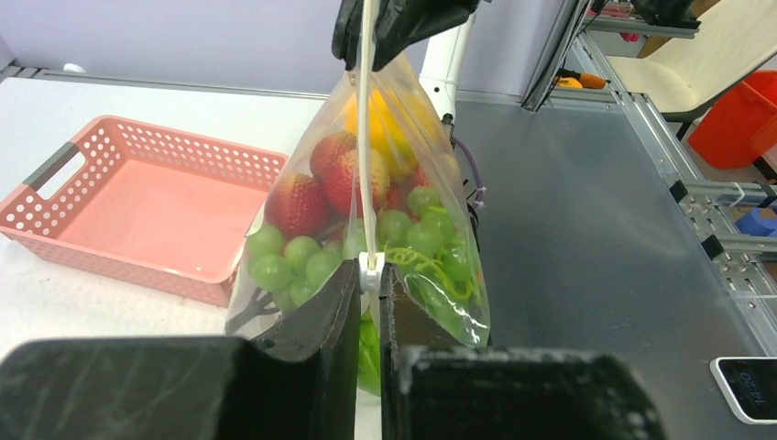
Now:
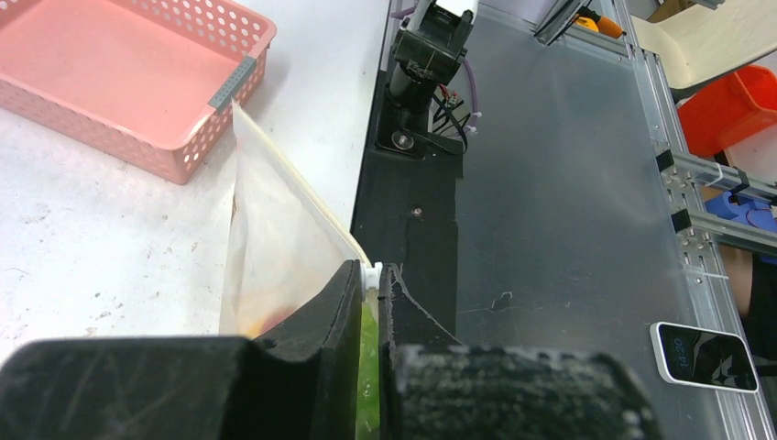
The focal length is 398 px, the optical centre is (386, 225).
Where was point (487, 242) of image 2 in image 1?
[516, 307]
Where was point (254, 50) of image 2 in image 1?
[276, 180]
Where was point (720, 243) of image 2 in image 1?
[765, 261]
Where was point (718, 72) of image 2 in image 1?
[724, 87]
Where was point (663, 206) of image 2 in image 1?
[691, 236]
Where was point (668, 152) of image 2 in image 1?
[679, 183]
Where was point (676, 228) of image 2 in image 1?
[710, 255]
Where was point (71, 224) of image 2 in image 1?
hidden
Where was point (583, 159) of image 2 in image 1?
[594, 207]
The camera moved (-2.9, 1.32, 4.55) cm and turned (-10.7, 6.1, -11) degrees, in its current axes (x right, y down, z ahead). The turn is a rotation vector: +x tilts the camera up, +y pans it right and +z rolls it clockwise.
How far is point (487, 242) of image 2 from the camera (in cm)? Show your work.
Match in image 1: (516, 307)
Lens distortion: small
Corrected for the turn = (516, 307) rotated by (10.7, -6.1, 11) degrees = (458, 249)
Parallax in x = 458 - 487 = -29 px
Pixels from centre = 458 - 386 = 72 px
Depth = (focal length * move right - pixels from centre * move ahead) / parallax = (398 * (-2.9) - 72 * 4.55) / (-29) = (-1154.2 - 327.6) / (-29) = -1481.8 / (-29) = 51.1 cm
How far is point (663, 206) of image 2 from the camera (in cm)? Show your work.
Match in image 1: (691, 236)
Lens distortion: small
Corrected for the turn = (691, 236) rotated by (10.7, -6.1, 11) degrees = (628, 214)
Parallax in x = 628 - 663 = -35 px
Pixels from centre = 628 - 386 = 242 px
Depth = (focal length * move right - pixels from centre * move ahead) / parallax = (398 * (-2.9) - 242 * 4.55) / (-35) = (-1154.2 - 1101.1) / (-35) = -2255.3 / (-35) = 64.4 cm
